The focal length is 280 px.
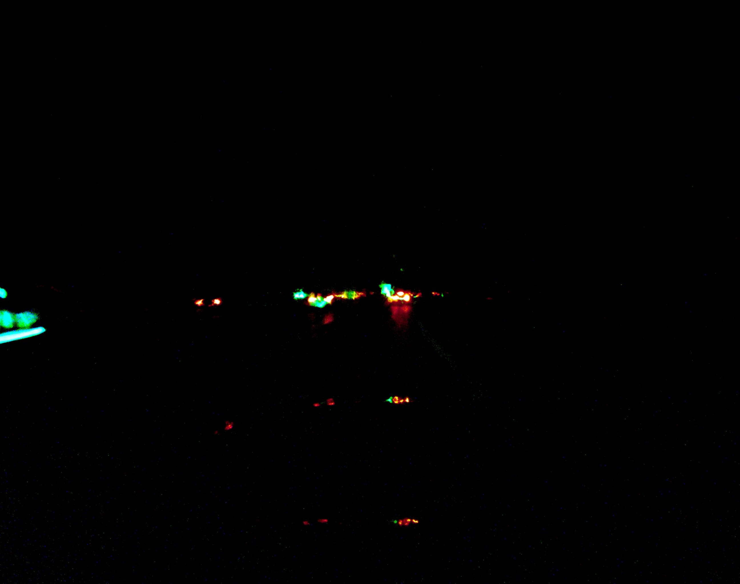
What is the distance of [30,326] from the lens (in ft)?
39.5

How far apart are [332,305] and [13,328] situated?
51.0ft

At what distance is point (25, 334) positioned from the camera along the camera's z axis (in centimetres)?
1141

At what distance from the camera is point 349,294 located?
181 ft

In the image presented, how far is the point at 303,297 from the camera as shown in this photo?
21568mm

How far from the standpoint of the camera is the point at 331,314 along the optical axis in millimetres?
18533

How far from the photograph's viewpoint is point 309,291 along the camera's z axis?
2153 centimetres

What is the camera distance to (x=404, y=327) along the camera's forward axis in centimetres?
1162

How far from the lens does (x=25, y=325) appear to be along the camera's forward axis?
39.3ft

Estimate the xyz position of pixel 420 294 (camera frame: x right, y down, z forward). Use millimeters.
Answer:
(9046, 818, 54902)

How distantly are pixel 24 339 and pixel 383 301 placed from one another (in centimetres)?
6106

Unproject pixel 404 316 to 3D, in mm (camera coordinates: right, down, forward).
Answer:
(1741, 1571, 16539)

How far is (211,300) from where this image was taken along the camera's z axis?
2004cm

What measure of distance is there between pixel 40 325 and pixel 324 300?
1441cm

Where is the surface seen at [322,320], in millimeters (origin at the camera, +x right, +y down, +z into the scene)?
(-2863, 1641, 15059)
